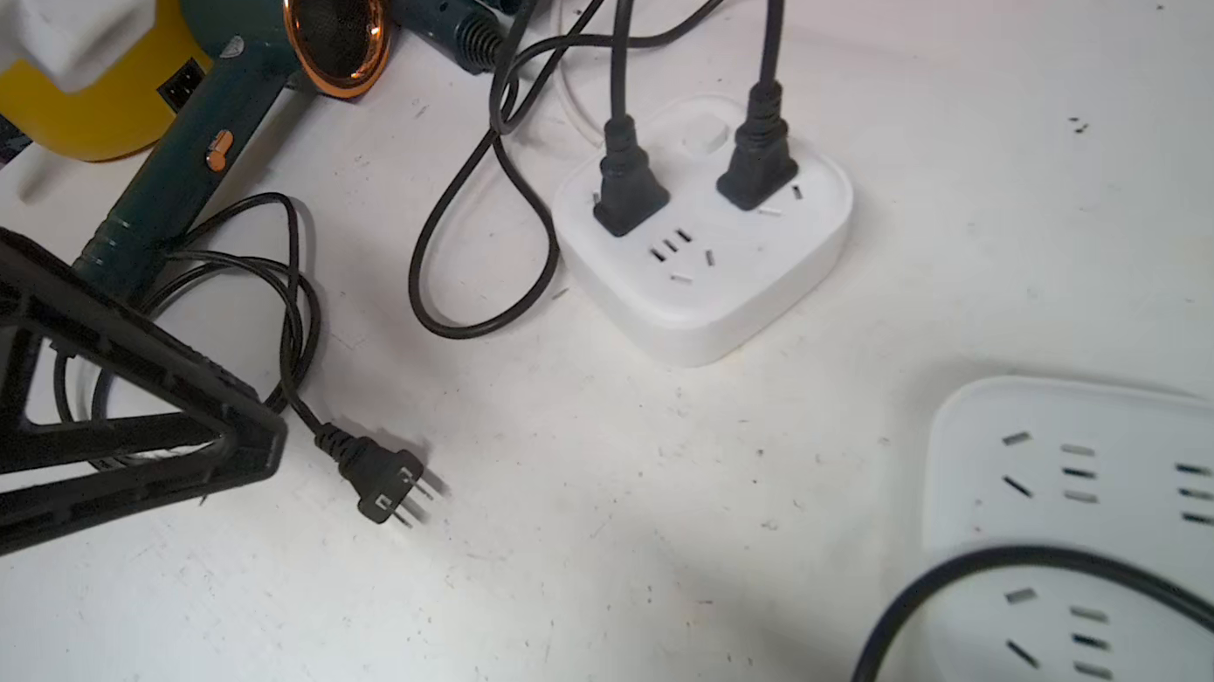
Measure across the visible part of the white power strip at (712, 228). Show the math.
True size ≈ 8.4 cm
Edge pixels: (647, 152), (784, 312)
Apparent size = √((784 - 647)² + (312 - 152)²) = 211 px
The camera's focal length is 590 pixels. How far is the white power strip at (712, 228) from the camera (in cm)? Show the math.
Distance from the camera = focal length · true size / apparent size = 590 · 8.4 / 211 = 23.5 cm
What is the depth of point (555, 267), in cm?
25.9
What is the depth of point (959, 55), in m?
0.272
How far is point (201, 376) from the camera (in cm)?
14.3
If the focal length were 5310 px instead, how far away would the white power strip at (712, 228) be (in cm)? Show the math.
Distance from the camera = focal length · true size / apparent size = 5310 · 8.4 / 211 = 211.4 cm
